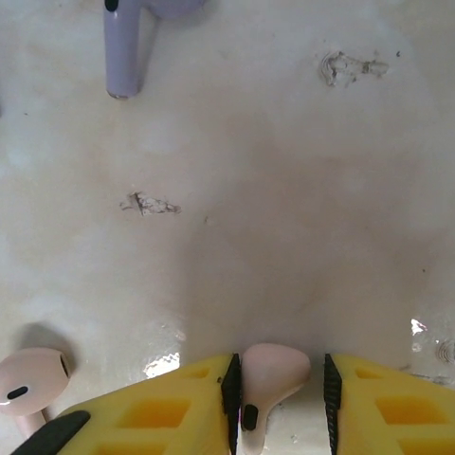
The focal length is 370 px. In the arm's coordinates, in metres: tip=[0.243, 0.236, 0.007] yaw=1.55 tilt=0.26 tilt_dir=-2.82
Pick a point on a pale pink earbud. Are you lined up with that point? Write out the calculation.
Pale pink earbud: at (272, 368)
Where the gripper would land: (283, 372)
Gap right in the picture ≈ -0.002 m
Gap up in the picture ≈ 0.004 m
Picture right, in the arm's axes = (cos(yaw), sin(yaw)) = (cos(1.55), sin(1.55)) = (0.021, 1.000)
Picture up, in the arm's axes = (-sin(yaw), cos(yaw)) = (-1.000, 0.021)
Move = gap right · picture right + gap up · picture up = -0.002 · (0.021, 1.000) + 0.004 · (-1.000, 0.021) = (-0.004, -0.002) m
Target = tip + move = (0.243, 0.236) + (-0.004, -0.002) = (0.239, 0.234) m
Length of the move = √((-0.004)² + (-0.002)²) = 0.004 m
Lined up (within 0.02 m)? 0.004 < 0.02, so yes
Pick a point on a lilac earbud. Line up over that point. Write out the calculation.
Lilac earbud: at (124, 48)
Where the gripper would land: (283, 372)
Gap right in the picture ≈ -0.030 m
Gap up in the picture ≈ 0.073 m
Picture right, in the arm's axes = (cos(yaw), sin(yaw)) = (cos(1.55), sin(1.55)) = (0.021, 1.000)
Picture up, in the arm's axes = (-sin(yaw), cos(yaw)) = (-1.000, 0.021)
Move = gap right · picture right + gap up · picture up = -0.030 · (0.021, 1.000) + 0.073 · (-1.000, 0.021) = (-0.074, -0.028) m
Target = tip + move = (0.243, 0.236) + (-0.074, -0.028) = (0.169, 0.208) m
Length of the move = √((-0.074)² + (-0.028)²) = 0.079 m
Already lined up (within 0.02 m)? 0.079 ≥ 0.02, so no
